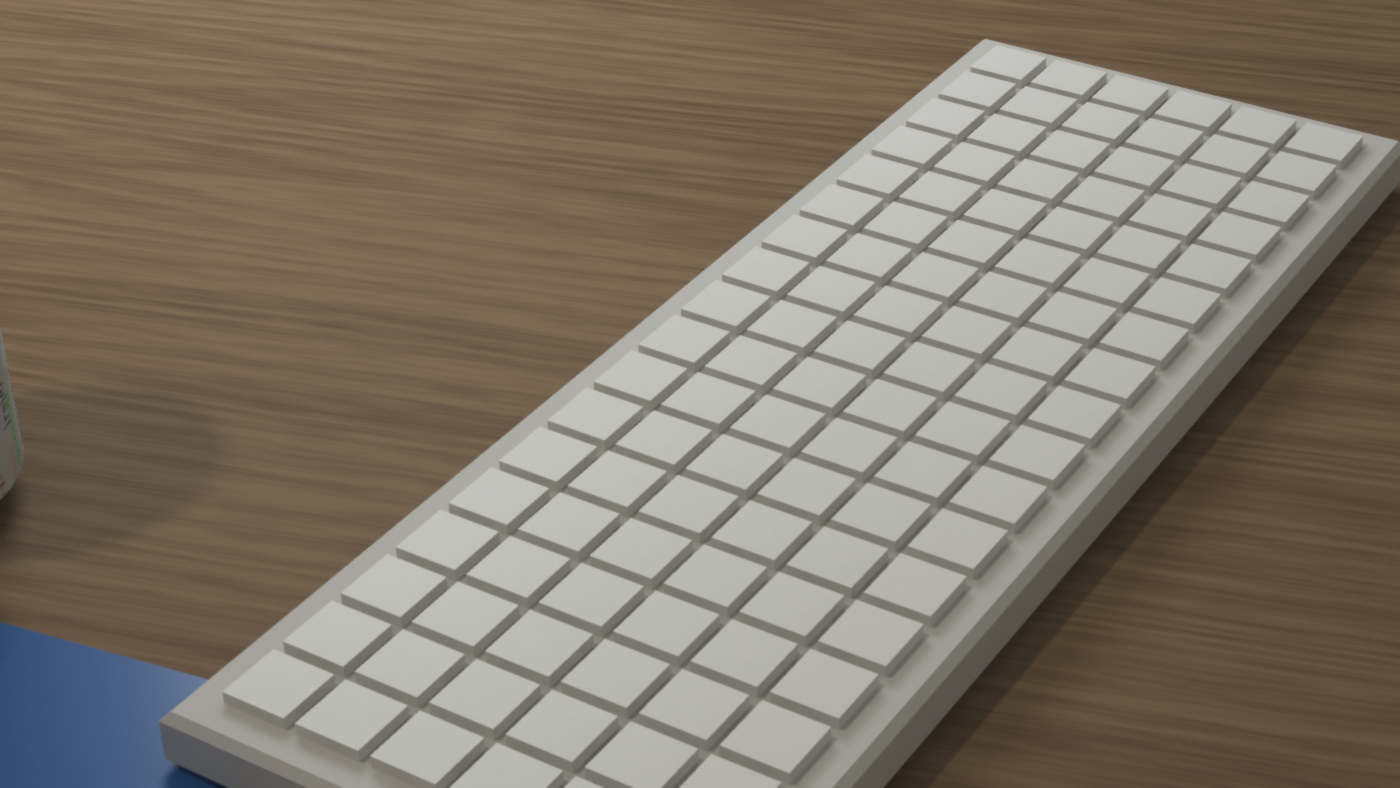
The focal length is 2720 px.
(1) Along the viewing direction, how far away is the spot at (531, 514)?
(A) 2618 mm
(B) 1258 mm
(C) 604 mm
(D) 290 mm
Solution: (C)
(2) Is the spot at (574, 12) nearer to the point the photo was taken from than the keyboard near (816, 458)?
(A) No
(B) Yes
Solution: (A)
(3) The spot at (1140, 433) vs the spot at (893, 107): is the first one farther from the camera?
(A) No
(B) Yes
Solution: (A)
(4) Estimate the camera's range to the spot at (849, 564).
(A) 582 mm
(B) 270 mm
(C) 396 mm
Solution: (A)
